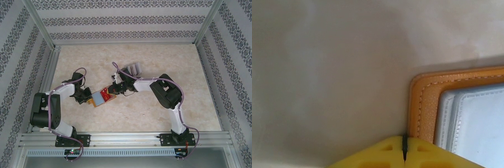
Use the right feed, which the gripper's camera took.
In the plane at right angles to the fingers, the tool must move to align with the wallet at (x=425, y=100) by 0.7 centimeters to the right and 2.5 centimeters up.
